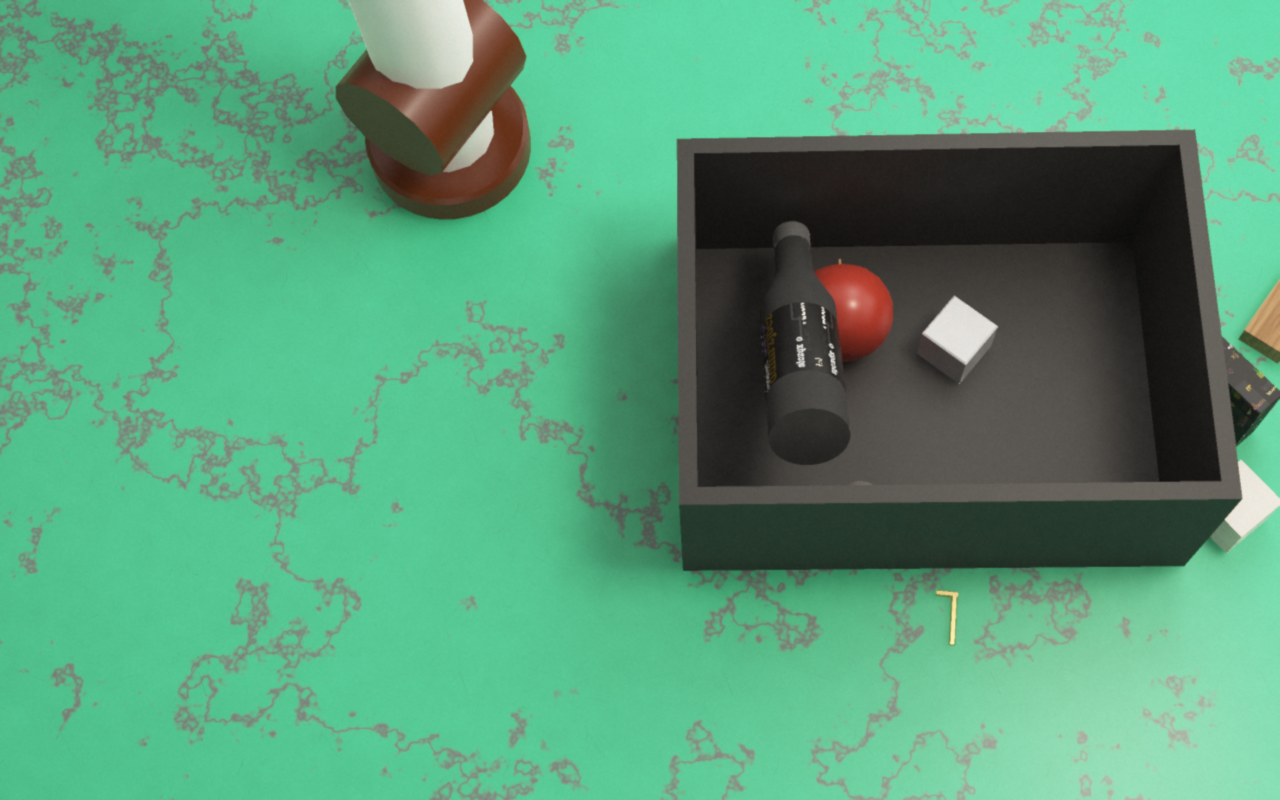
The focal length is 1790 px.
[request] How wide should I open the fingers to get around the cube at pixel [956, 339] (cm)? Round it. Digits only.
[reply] 5
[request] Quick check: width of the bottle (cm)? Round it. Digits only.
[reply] 6
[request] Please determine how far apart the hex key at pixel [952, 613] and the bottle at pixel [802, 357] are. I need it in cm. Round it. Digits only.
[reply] 25
